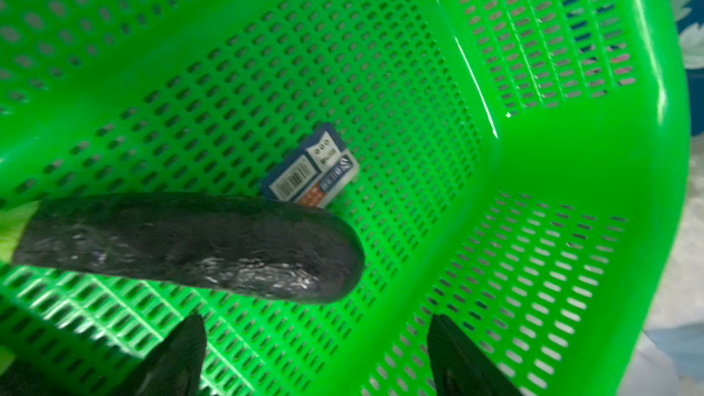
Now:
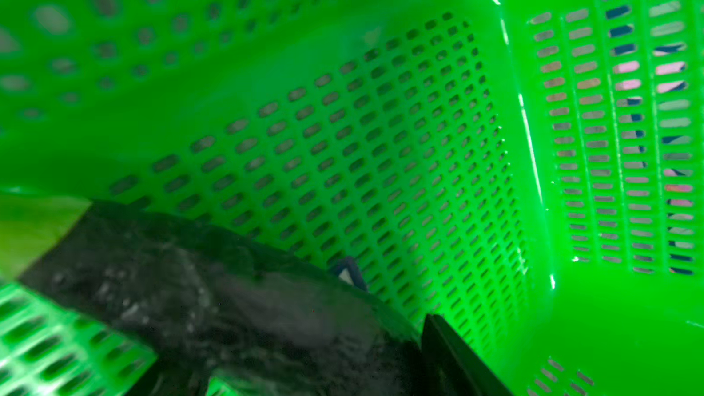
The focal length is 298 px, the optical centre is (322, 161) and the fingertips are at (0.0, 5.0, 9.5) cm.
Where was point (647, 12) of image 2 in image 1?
out of view
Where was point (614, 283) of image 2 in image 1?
[537, 121]
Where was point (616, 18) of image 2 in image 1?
out of view
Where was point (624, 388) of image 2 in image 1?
[557, 191]
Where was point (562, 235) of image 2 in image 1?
[494, 98]
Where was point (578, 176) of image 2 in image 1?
[491, 45]
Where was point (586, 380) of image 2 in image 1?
[525, 197]
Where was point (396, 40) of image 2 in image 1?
out of view
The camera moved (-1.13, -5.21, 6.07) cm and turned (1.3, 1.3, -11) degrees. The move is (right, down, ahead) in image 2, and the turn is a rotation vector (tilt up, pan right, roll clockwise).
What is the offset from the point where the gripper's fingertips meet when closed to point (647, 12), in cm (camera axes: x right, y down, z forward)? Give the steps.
Same point in image 1: out of view, so can't triangulate
Depth ≈ 12.0 cm
Right of the camera ≈ 13.2 cm
Down from the camera ≈ -5.6 cm
From the fingertips = (right, down, depth) - fingertips = (13.2, -5.6, 12.0) - (0.0, 5.0, 9.5) = (13.2, -10.6, 2.5) cm
Would closing now pinch that exact spot? no
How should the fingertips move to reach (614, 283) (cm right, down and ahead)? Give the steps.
Same point in image 1: (537, 121)
Lens distortion: small, but non-square pixels can throw off triangulation
Depth ≈ 16.7 cm
Right of the camera ≈ 16.5 cm
Down from the camera ≈ 6.4 cm
From the fingertips = (right, down, depth) - fingertips = (16.5, 6.4, 16.7) - (0.0, 5.0, 9.5) = (16.5, 1.4, 7.2) cm
Would closing now pinch that exact spot? no
